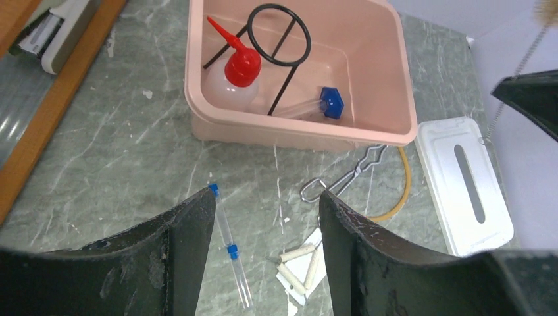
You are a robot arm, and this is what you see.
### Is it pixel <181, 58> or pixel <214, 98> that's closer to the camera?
pixel <214, 98>

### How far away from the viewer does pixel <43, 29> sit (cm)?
30.4 cm

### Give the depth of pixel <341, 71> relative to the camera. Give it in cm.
49.7 cm

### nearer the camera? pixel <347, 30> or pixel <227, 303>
pixel <227, 303>

